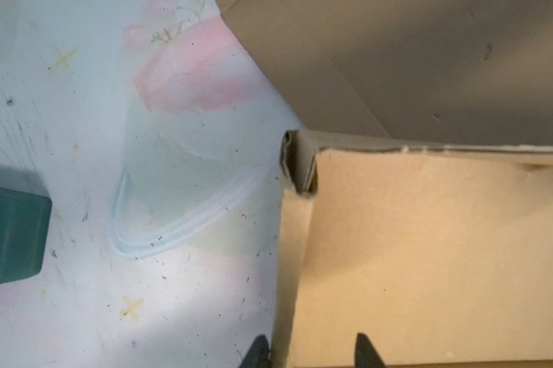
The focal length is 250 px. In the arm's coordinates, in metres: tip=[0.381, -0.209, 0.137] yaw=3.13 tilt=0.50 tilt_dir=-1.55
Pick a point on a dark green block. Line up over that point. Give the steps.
Dark green block: at (7, 245)
Where the gripper would land: (308, 266)
Error right in the image ≈ -0.241 m
Error up in the image ≈ 0.022 m
Image right, in the arm's axes = (cos(yaw), sin(yaw)) = (cos(3.13), sin(3.13)) = (-1.000, 0.012)
Image up, in the arm's axes = (-sin(yaw), cos(yaw)) = (-0.012, -1.000)
Move = error right × image right + error up × image up = -0.241 × (-1.000, 0.012) + 0.022 × (-0.012, -1.000) = (0.241, -0.025) m
Goal = tip + move = (0.381, -0.209) + (0.241, -0.025) = (0.622, -0.234) m
Distance to move = √(0.241² + (-0.025)²) = 0.242 m
Already lined up (within 0.02 m)? 0.242 ≥ 0.02, so no
